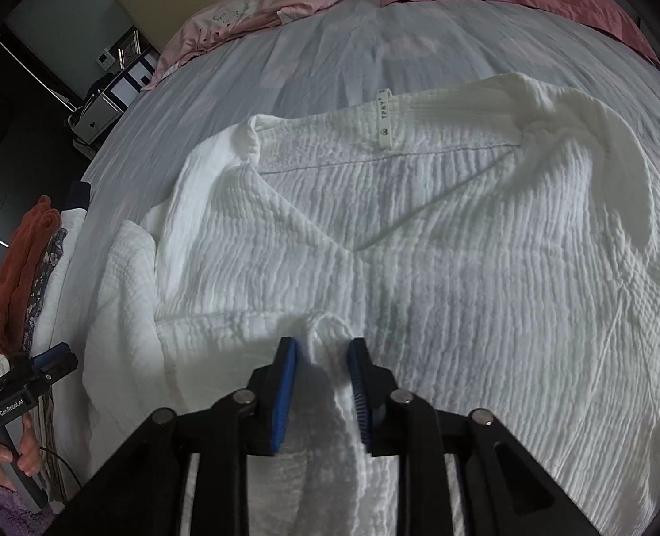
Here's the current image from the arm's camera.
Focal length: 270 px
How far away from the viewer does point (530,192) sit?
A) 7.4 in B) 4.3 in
B
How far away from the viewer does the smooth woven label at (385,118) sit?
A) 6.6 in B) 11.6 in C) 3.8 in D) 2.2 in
A
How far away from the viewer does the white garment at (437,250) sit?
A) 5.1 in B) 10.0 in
A
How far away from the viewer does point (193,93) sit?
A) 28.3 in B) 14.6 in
B
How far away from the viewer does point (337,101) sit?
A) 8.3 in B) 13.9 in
A
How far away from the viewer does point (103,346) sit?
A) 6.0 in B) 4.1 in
A
